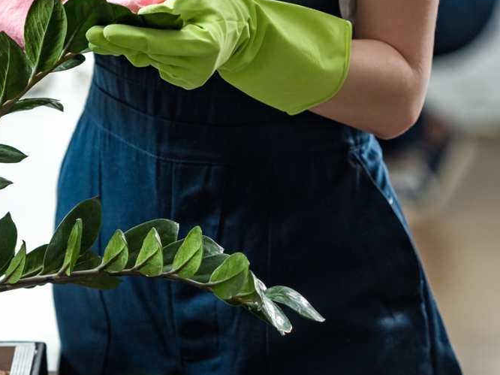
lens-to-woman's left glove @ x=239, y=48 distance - 1.93m
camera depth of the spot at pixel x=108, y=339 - 2.20m
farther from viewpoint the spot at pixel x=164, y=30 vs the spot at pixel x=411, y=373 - the spot at pixel x=411, y=373
